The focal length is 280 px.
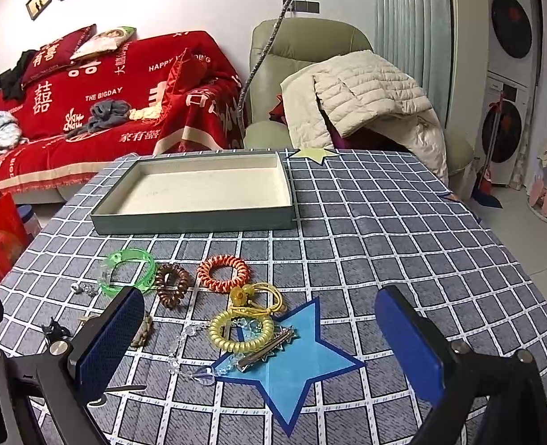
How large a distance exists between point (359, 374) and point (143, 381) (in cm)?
18.2

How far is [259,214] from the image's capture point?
35.0 centimetres

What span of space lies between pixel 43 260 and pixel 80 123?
1664 millimetres

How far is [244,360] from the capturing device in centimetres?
20.5

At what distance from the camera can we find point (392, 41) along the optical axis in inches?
52.39

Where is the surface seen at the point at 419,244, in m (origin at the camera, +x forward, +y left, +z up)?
(0.335, -0.199, -0.032)

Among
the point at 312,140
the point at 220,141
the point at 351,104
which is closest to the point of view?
the point at 351,104

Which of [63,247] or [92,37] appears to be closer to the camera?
[63,247]

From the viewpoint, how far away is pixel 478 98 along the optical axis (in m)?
1.090

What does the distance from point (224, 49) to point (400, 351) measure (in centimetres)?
199.9

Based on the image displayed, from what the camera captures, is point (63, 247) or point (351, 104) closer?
point (63, 247)

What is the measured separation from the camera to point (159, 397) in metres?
0.175

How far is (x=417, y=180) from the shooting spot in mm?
504

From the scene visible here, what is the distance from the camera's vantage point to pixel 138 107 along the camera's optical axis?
4.763 ft

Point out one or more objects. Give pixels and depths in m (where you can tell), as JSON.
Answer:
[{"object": "green bangle", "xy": [128, 270]}, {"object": "orange coil tie", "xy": [222, 272]}, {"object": "bench", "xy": [355, 227], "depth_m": 0.369}, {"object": "yellow coil band", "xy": [241, 332]}, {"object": "hair clip", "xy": [266, 352], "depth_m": 0.213}, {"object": "empty tray", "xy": [195, 214], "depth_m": 0.343}]

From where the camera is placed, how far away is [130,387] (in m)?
0.178

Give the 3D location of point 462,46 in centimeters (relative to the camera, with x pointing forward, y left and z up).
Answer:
(92.8, -98.3, 87.3)

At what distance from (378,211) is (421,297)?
17.3 cm
